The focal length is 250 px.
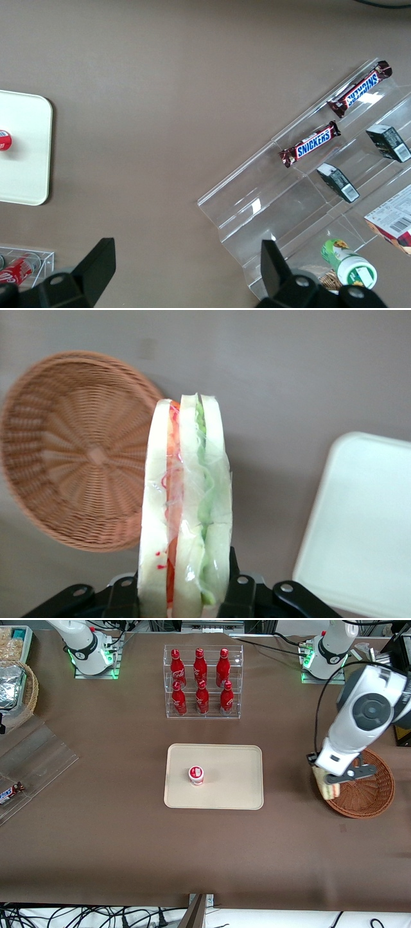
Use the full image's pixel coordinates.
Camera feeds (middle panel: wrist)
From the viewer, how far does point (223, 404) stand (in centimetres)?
37.0

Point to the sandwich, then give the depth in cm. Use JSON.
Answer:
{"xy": [186, 515], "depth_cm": 13.1}

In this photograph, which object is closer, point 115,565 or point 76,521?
point 76,521

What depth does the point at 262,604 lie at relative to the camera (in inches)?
4.03

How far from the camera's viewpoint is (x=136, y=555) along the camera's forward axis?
438 millimetres

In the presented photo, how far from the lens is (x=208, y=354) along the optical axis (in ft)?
1.185

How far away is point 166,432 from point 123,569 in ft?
1.218

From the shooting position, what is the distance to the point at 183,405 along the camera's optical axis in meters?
0.180

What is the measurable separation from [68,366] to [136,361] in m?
0.095

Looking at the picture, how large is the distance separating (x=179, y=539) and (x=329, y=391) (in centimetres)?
32.1

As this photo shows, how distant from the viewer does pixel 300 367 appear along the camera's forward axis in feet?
1.134

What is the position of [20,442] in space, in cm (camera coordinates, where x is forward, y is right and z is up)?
(39.4, -29.7, 4.0)

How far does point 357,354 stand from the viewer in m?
0.332

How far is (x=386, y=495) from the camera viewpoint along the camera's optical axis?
35.4cm

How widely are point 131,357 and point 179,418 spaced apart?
10.42 inches

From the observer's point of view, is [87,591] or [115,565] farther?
[115,565]

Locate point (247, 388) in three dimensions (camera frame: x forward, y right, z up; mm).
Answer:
(361, 58, 115)

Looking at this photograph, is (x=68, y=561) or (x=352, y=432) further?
(x=68, y=561)
